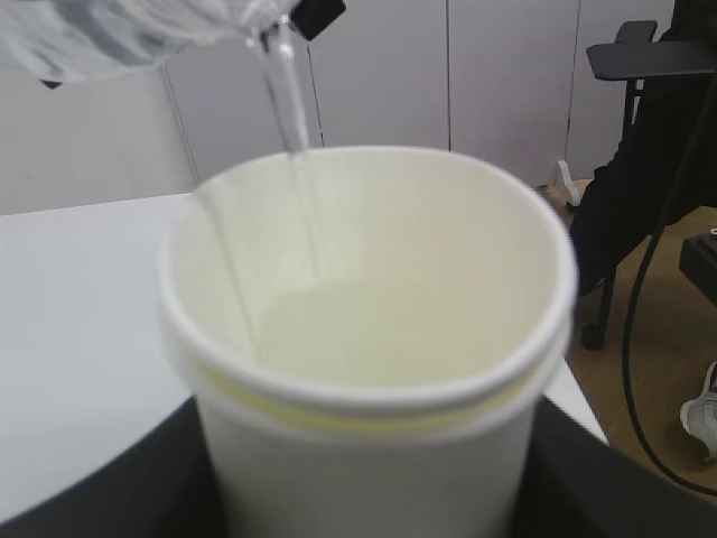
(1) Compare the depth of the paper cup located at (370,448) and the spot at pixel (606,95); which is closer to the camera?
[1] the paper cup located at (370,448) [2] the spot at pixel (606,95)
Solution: [1]
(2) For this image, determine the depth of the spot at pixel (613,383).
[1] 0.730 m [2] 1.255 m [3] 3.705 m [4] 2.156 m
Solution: [2]
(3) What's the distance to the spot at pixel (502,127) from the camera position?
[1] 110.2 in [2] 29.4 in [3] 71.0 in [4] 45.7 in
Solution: [3]
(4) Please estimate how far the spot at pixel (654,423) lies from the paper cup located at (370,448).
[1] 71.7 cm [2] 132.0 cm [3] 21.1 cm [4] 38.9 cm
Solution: [2]
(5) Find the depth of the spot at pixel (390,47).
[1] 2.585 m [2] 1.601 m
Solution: [2]
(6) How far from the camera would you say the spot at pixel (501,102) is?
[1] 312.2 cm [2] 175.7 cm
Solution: [2]
